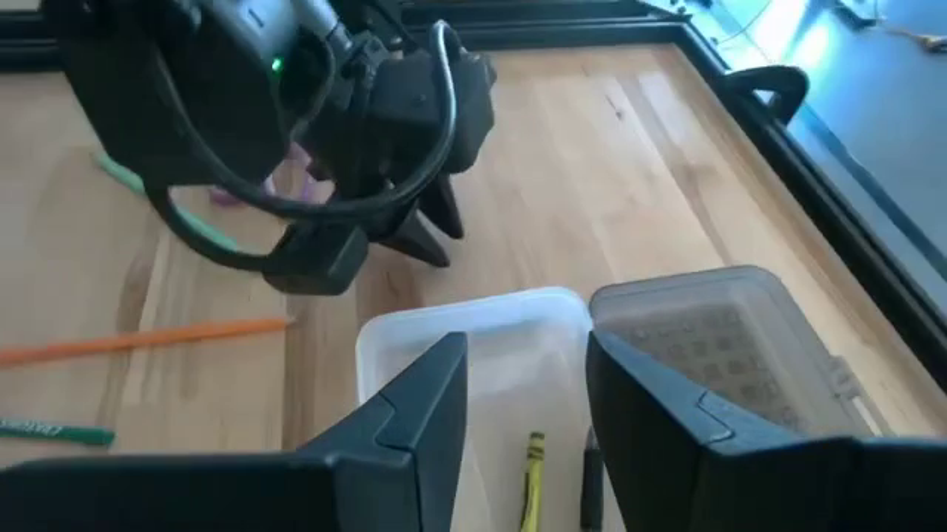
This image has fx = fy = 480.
To be in line with the dotted grey lid, the fingertips should slide 5.8 in right.
The orange pencil is positioned to the gripper's left.
Along where the gripper points, the separation between its tips and the orange pencil is 6.5 in.
